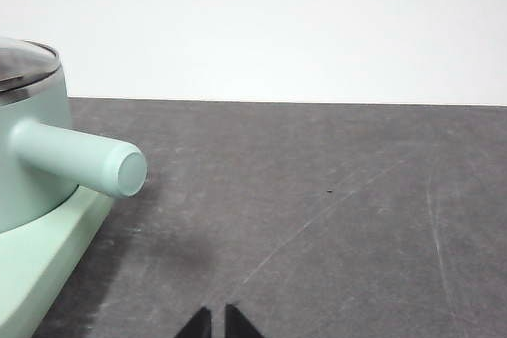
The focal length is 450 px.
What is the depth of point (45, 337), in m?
0.294
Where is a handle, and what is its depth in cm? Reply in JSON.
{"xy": [109, 165], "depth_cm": 24.0}
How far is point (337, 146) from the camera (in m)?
0.564
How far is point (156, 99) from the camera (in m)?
0.736
